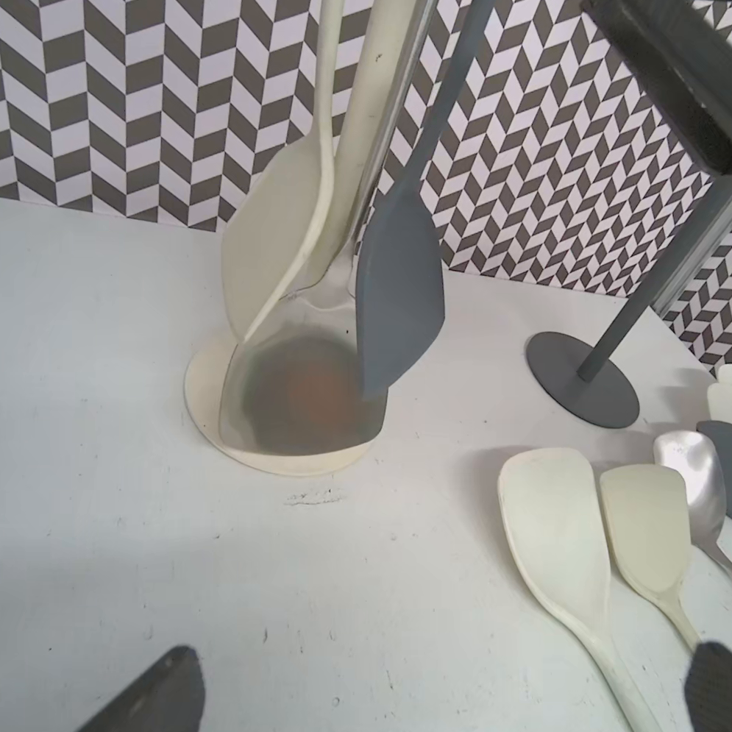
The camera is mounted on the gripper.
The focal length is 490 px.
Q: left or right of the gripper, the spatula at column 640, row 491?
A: Confirmed: right.
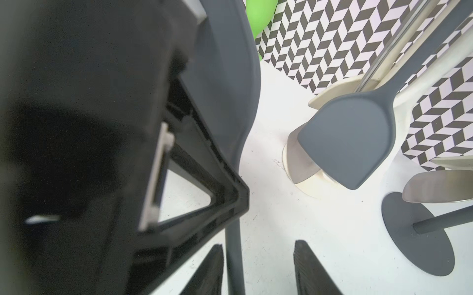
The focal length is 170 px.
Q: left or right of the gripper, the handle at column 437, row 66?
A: Confirmed: right.
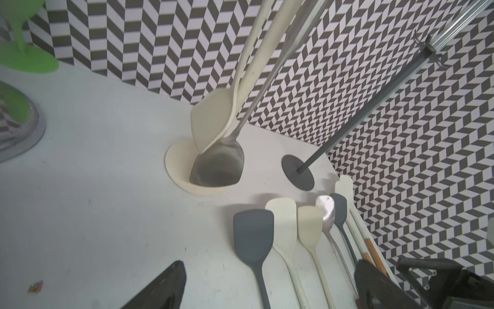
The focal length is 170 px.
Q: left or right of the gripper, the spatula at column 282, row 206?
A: Confirmed: right.
